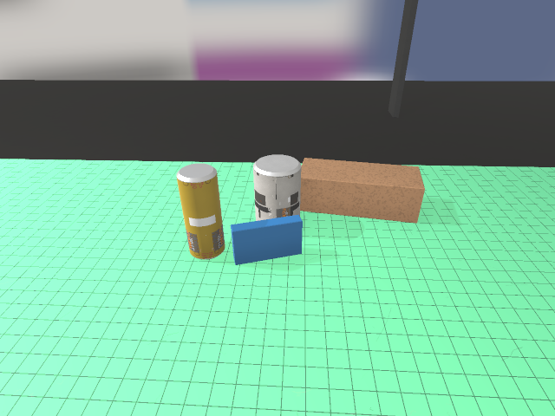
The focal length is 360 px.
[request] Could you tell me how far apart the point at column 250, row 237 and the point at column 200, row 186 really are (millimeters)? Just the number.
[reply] 97
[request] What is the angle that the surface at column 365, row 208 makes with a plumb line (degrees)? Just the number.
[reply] 0
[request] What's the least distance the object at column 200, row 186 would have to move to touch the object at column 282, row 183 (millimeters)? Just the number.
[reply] 66
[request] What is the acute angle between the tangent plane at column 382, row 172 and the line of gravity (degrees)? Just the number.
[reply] 90
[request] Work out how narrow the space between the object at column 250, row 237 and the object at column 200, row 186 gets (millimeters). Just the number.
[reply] 19
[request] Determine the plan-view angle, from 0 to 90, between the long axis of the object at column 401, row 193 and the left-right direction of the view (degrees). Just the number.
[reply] 12
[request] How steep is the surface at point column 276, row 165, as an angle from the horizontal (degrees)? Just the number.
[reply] 0
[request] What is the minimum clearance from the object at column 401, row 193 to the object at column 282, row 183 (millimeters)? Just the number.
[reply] 13
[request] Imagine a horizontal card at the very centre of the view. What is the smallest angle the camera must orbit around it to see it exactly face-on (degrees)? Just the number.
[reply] 58
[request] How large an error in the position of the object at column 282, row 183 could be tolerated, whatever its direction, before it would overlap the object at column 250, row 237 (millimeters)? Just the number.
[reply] 36
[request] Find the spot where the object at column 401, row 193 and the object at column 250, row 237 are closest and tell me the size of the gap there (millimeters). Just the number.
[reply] 103
